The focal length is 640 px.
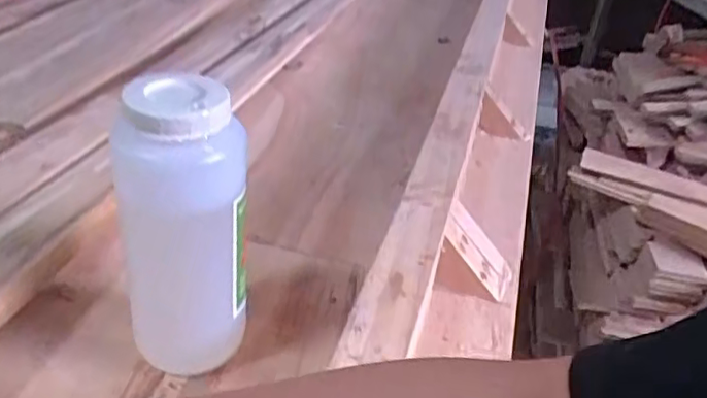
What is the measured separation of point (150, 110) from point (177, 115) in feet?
0.056

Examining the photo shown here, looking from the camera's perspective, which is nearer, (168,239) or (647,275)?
(168,239)

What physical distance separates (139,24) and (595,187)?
0.905 m

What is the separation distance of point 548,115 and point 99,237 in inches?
74.53

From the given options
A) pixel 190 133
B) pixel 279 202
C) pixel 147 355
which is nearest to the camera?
pixel 190 133

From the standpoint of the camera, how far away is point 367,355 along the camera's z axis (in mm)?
410

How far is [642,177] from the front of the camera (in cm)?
119.2

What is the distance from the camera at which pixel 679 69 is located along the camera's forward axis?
4.424ft

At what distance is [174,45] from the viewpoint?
1083mm

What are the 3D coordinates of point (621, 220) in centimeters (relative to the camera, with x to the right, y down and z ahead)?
(52.8, 4.2, 125.6)

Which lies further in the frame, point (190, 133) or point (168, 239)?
point (168, 239)

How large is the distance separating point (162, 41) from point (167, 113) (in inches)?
30.43

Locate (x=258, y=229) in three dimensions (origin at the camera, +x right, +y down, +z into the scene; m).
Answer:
(-0.094, 0.030, 0.628)

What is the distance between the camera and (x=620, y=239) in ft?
4.150

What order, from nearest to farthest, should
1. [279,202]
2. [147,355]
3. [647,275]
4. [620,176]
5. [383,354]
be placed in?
1. [383,354]
2. [147,355]
3. [279,202]
4. [647,275]
5. [620,176]

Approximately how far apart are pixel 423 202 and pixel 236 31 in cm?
60.2

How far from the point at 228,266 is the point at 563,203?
139.0 cm

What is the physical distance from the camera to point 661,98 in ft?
4.301

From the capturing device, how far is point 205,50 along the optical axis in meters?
1.057

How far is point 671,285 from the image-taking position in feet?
3.521

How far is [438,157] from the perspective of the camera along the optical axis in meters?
0.633

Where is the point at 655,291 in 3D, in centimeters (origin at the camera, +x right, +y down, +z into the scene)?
(51.3, 15.6, 108.2)

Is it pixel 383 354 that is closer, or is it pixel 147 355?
pixel 383 354
